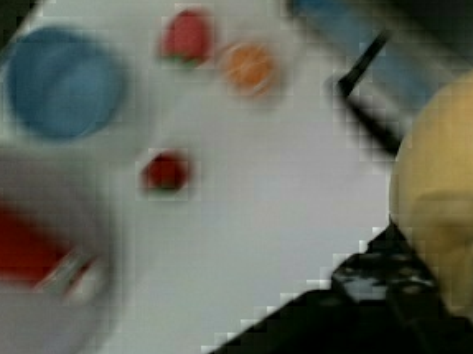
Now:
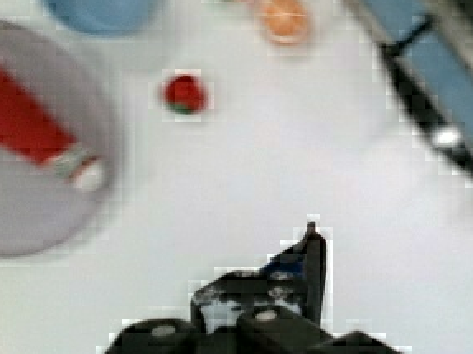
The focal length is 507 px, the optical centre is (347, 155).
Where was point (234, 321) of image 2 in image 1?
on the gripper
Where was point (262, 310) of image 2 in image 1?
on the gripper
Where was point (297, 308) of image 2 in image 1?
on the gripper
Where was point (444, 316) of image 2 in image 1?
out of view
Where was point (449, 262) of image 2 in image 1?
out of view
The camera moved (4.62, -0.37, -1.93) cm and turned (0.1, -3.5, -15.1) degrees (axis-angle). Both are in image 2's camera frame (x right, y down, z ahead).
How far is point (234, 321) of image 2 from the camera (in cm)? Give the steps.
Same point in image 1: it moves with the camera, so can't triangulate
Depth: about 10.4 cm
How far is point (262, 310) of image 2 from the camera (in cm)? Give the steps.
Same point in image 1: it moves with the camera, so can't triangulate
Depth: about 10.2 cm
